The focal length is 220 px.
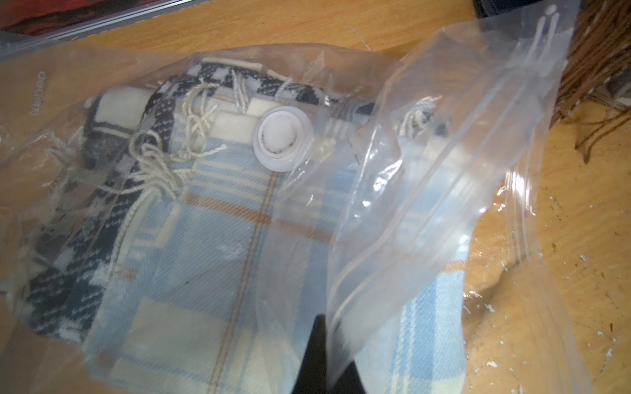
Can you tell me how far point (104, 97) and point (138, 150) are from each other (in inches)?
3.71

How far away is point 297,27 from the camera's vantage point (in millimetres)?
315

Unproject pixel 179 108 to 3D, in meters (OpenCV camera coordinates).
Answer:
(-0.136, -0.081, 0.215)

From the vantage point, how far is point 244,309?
16.6 cm

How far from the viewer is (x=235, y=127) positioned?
20.5 cm

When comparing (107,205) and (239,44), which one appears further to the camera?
(239,44)

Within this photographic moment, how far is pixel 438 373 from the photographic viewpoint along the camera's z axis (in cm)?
15.5

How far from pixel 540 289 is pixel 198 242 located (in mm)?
342

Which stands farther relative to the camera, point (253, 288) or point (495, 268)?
point (495, 268)

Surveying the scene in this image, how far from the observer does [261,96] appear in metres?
0.219

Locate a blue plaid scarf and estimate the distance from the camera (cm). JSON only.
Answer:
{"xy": [211, 273], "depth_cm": 17.2}

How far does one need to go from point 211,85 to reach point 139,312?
19.6cm

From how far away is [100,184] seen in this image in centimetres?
21.2

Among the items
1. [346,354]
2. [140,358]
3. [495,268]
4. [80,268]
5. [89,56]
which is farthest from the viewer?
[89,56]

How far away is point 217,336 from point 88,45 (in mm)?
421

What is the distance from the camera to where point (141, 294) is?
0.548 ft

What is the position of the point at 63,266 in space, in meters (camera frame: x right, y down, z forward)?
(-0.215, 0.054, 0.185)

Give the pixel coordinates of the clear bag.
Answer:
(444,190)

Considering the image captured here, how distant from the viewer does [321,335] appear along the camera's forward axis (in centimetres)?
7.8
